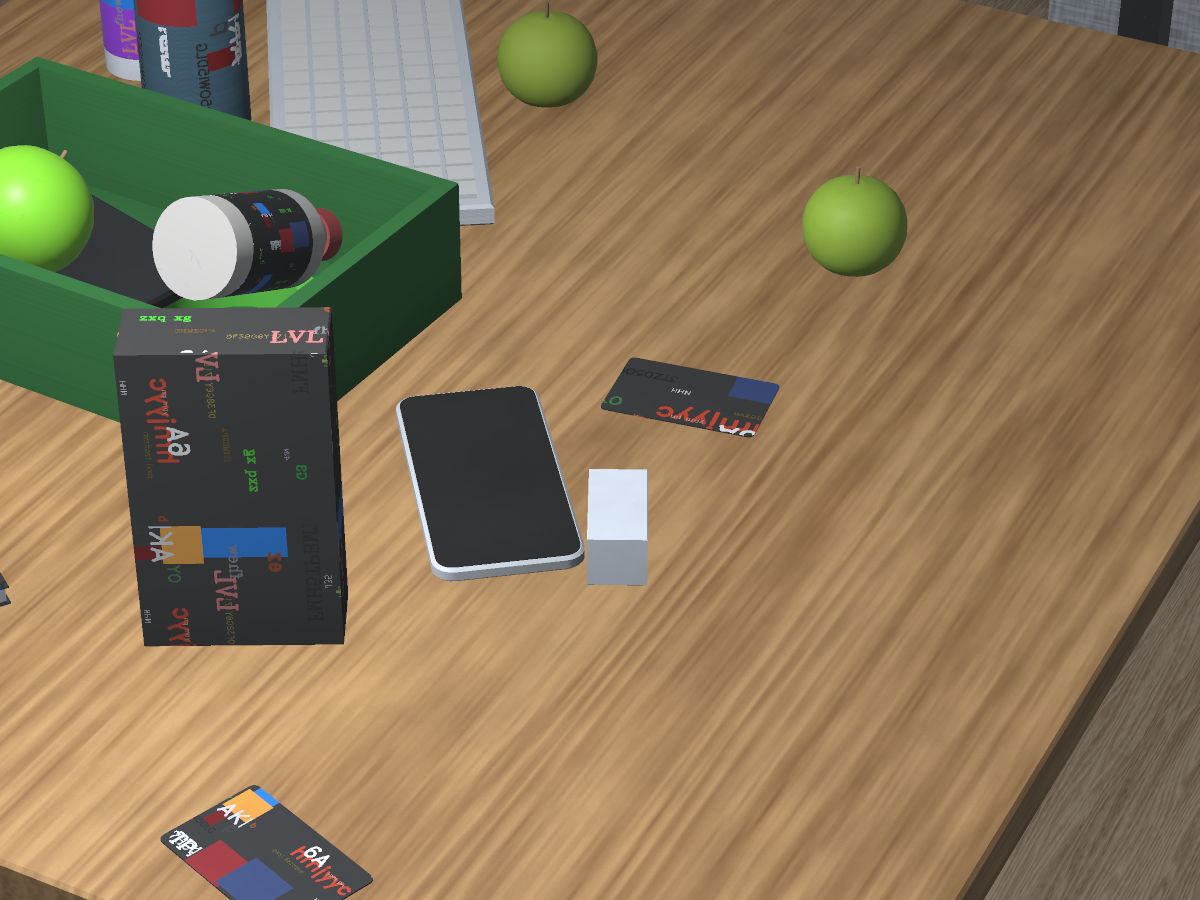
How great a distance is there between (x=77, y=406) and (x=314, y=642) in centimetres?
25.1

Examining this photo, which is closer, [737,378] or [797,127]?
[737,378]

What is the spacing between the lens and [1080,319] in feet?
5.460

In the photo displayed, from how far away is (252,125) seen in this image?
1.694 m

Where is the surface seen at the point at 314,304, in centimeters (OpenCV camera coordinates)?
(-14.9, -7.6, 154.3)

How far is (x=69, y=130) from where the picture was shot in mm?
1767

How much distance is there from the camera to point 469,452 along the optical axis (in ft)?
5.050

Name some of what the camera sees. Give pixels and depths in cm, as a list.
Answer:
- card (264, 852): 129.6 cm
- block (617, 527): 145.0 cm

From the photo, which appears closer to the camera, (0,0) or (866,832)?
(866,832)

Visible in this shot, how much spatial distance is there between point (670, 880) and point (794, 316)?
1.544 ft

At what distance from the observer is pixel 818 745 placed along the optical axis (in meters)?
1.358

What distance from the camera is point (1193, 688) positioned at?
8.866 ft

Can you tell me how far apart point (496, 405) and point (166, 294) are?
196 millimetres

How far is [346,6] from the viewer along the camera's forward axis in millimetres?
1953

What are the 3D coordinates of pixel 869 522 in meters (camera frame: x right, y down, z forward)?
(0.137, 0.037, 1.503)

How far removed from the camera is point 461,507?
149.9 cm

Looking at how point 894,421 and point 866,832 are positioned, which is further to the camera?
point 894,421

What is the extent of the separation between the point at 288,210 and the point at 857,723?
1.473 ft
